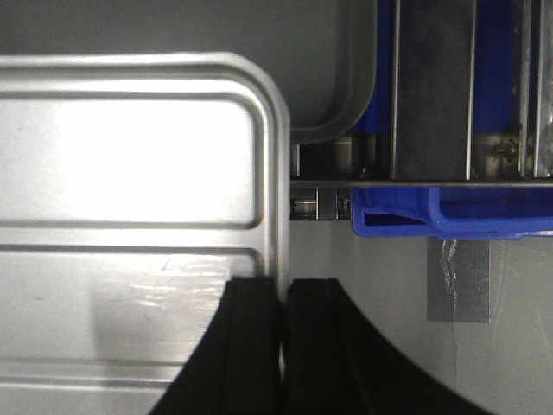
The camera sees the surface at (300, 380) at a depth of 7.6 cm.
Between the surface at (155, 183) and the surface at (318, 67), the one closer to the camera is the surface at (155, 183).
From the viewpoint of this photo, the surface at (128, 330) is 13.2 cm away.
Between the surface at (128, 330) and the surface at (155, 183), the distance is 4.7 cm.
The estimated depth of the surface at (104, 117) from the camera is 12.4 cm.
